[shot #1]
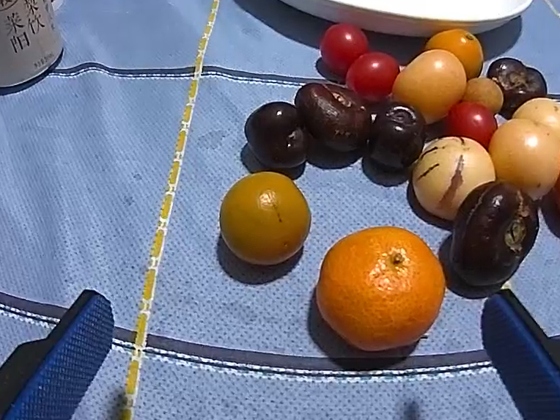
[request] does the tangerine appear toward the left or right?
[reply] right
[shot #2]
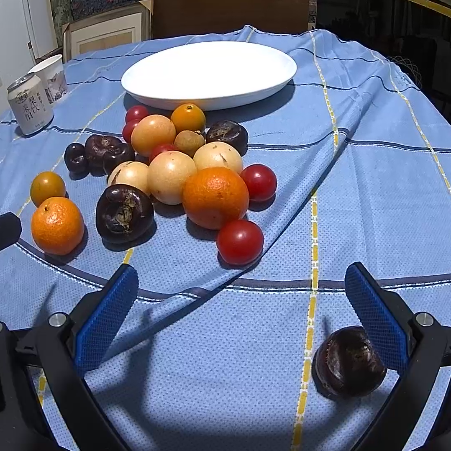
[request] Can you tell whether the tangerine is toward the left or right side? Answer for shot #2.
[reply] left
